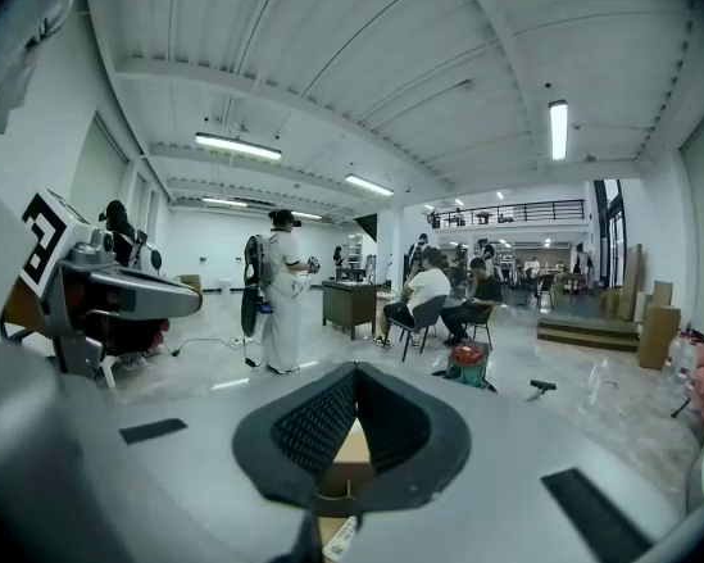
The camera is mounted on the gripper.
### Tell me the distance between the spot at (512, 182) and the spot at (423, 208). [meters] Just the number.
2.554

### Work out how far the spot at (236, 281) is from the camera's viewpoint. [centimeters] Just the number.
565.4

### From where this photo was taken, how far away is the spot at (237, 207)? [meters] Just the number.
5.028

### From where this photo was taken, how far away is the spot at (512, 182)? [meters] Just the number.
2.678

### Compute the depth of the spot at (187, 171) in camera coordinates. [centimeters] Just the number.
299.4

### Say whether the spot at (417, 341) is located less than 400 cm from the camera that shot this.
yes

